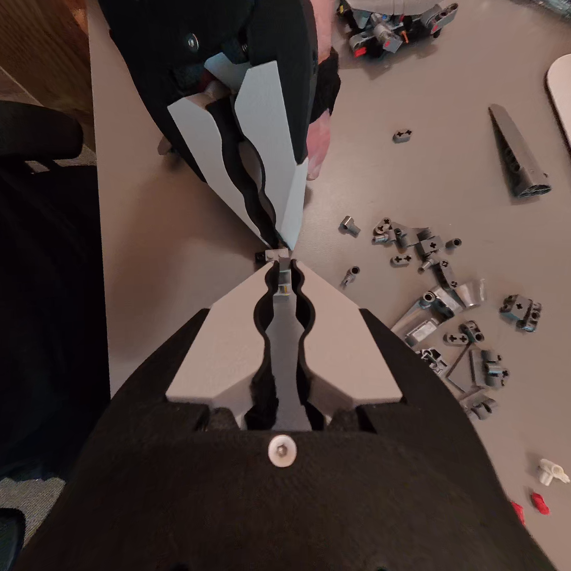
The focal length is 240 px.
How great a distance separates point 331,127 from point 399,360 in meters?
0.200

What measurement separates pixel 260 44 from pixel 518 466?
0.283 metres

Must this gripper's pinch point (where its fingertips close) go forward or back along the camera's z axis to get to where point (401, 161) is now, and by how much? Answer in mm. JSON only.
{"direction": "forward", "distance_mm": 44}

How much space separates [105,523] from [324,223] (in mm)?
182

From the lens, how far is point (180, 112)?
0.121 metres

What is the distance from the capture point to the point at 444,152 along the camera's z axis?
0.653 feet

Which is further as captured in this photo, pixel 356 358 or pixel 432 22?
pixel 432 22

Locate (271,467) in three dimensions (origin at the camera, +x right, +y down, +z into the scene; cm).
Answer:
(-0.3, 3.6, 4.7)

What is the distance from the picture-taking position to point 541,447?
16.5cm

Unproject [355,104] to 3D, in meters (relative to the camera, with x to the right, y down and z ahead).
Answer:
(0.060, -0.154, 0.204)

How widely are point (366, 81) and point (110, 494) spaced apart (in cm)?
28.8

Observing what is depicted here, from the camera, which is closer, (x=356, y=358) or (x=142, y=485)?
(x=142, y=485)

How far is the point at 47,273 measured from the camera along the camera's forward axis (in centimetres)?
21.0

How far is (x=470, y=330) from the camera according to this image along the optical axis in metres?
0.169

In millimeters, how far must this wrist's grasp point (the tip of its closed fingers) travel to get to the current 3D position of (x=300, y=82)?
88

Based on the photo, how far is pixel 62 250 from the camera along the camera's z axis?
0.756ft

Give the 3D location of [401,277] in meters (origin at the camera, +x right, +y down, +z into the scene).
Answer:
(0.088, -0.006, 0.182)

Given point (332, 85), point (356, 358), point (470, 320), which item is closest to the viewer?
point (356, 358)

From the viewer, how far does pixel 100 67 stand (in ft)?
0.664

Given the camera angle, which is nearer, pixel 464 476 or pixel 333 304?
pixel 464 476

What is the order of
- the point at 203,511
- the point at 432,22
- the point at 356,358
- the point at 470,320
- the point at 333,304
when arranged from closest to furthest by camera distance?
the point at 203,511, the point at 356,358, the point at 333,304, the point at 470,320, the point at 432,22

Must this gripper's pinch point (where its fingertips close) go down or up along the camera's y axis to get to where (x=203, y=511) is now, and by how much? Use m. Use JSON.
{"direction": "down", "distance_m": 0.054}

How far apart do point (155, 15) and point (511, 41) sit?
307mm

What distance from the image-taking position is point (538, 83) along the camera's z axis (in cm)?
21.1

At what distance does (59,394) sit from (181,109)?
0.257 m

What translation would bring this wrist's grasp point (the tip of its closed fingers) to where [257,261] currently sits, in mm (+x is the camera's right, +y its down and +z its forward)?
(-21, -3, 23)

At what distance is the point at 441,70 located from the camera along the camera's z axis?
0.211 meters
